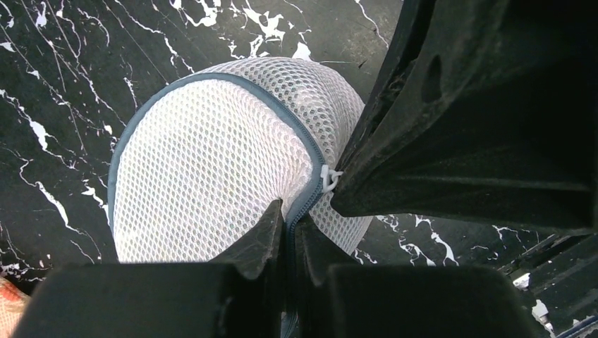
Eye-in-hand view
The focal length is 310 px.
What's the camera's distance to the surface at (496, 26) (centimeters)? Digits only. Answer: 4.1
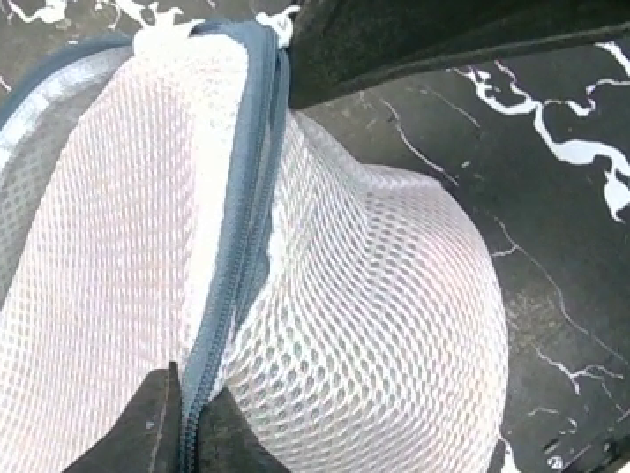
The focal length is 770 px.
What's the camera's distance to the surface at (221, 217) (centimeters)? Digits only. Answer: 15.2
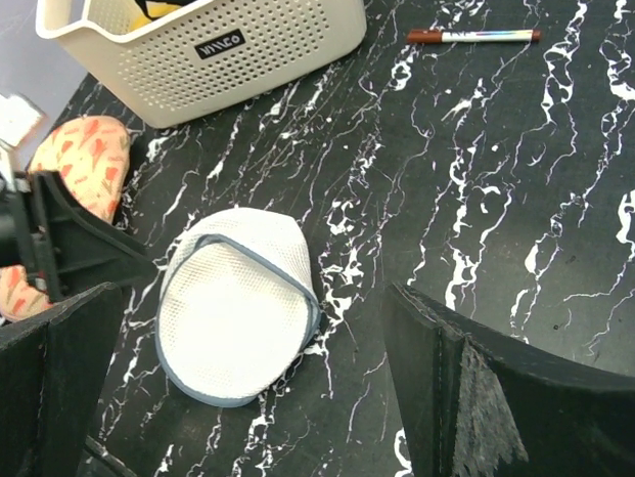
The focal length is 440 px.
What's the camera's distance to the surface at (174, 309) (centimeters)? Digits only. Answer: 43.8
